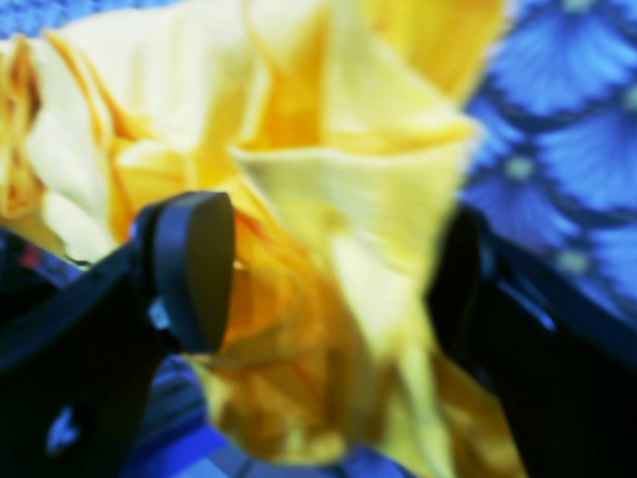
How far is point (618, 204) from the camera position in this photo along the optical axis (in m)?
0.09

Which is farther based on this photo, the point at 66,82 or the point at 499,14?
the point at 66,82

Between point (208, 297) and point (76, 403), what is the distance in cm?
3.3

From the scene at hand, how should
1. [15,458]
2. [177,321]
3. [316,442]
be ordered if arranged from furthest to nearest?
[316,442], [177,321], [15,458]

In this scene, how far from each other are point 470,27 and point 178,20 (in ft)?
0.32

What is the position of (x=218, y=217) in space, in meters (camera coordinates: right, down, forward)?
(-0.025, -0.005, 0.097)

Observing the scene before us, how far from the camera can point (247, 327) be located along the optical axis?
0.11 m

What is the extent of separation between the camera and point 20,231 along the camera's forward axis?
10.72 inches

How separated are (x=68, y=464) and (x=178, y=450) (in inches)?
15.23

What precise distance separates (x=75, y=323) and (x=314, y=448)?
0.07 meters

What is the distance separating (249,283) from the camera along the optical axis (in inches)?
4.48

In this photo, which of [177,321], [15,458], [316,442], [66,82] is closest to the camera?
[15,458]

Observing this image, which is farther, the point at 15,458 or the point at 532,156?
the point at 532,156

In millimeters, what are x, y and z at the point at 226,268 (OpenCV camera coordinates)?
(-24, 8, 101)

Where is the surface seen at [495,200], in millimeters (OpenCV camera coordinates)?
(50, -11, 108)

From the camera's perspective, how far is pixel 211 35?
0.13 m

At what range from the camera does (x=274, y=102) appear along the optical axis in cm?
12.4

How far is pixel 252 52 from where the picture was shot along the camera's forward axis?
0.12 meters

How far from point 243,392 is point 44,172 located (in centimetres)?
16.9

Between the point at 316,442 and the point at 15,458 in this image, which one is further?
the point at 316,442

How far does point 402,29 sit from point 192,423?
41.9 centimetres

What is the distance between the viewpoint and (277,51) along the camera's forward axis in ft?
0.39

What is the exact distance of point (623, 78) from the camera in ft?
0.29
